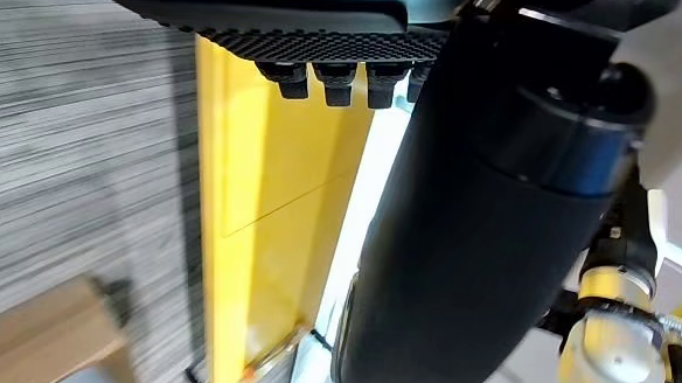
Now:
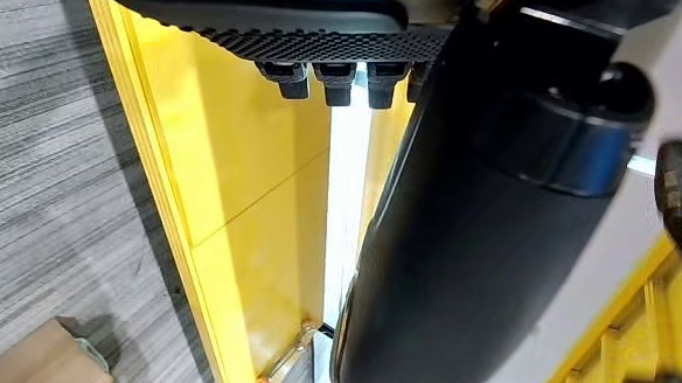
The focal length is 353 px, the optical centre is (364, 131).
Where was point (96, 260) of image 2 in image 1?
[132, 229]
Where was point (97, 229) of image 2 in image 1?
[141, 201]
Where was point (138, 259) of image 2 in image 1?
[167, 234]
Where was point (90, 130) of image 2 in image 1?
[160, 113]
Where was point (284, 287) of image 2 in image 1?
[288, 288]
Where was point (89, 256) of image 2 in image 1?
[127, 224]
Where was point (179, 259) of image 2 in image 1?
[207, 244]
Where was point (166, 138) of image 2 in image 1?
[228, 138]
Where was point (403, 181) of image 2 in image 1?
on the gripper
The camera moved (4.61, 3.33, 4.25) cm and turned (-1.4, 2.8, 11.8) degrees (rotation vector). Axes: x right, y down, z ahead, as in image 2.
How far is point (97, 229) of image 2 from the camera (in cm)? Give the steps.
Same point in image 1: (141, 201)
Lens distortion: small
With the camera's turn undone = (141, 201) rotated by (1.4, -2.8, -11.8) degrees = (137, 241)
Shift in x = 137 - 97 = 40 px
Pixels from centre = 137 - 364 = -227 px
Depth = (focal length * move right - pixels from centre * move ahead) / shift = (353 * 4.61 - (-227) * 4.25) / 40 = (1627.33 - (-964.75)) / 40 = 2592.08 / 40 = 64.8 cm
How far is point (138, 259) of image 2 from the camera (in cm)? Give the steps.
Same point in image 1: (167, 234)
Lens distortion: small
With the camera's turn undone = (167, 234) rotated by (1.4, -2.8, -11.8) degrees = (171, 268)
Shift in x = 171 - 138 = 33 px
Pixels from centre = 171 - 364 = -193 px
Depth = (focal length * move right - pixels from centre * move ahead) / shift = (353 * 4.61 - (-193) * 4.25) / 33 = (1627.33 - (-820.25)) / 33 = 2447.58 / 33 = 74.2 cm
